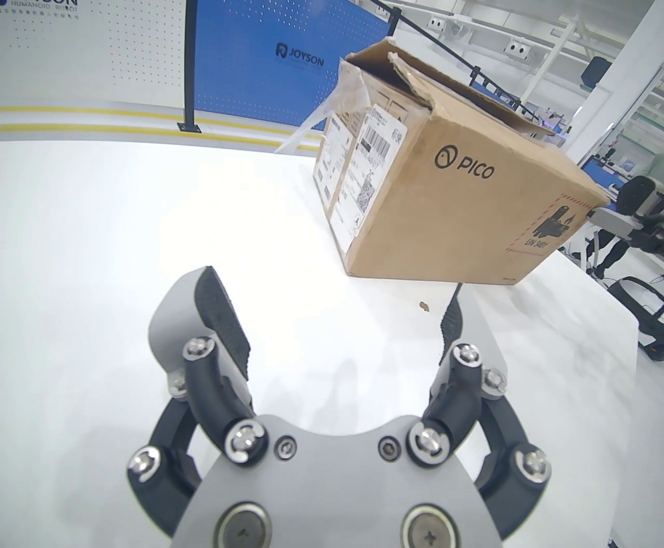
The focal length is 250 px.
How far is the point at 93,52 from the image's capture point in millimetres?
1189

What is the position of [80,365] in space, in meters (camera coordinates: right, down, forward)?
(-0.156, 0.055, 0.139)

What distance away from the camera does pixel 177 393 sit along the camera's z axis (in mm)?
77

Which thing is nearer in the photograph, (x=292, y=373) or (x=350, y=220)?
(x=292, y=373)

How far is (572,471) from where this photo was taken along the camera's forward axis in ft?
0.62

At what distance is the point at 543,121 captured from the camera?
437.8 centimetres

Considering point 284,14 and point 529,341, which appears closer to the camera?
point 529,341

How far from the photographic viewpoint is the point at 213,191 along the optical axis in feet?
0.99

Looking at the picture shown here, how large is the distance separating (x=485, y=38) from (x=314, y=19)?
186.49 inches

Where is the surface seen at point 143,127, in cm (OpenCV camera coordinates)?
(-124.0, -93.4, 149.5)

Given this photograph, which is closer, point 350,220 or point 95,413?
point 95,413

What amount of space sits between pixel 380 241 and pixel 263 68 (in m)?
2.13

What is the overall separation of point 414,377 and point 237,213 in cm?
25.7

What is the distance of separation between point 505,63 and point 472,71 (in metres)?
2.81

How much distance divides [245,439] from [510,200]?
298 mm

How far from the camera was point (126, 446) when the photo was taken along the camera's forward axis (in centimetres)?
12.3

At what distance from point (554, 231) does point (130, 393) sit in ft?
1.49

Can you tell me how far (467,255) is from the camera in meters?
0.30

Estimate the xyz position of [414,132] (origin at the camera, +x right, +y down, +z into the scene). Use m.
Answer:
(0.053, -0.099, 0.170)

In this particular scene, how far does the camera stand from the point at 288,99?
1.94 metres

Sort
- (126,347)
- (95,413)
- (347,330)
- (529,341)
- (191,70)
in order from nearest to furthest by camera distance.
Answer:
(95,413), (126,347), (347,330), (529,341), (191,70)

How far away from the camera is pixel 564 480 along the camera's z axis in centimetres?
18.3

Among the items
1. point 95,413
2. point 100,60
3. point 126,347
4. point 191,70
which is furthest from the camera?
point 191,70
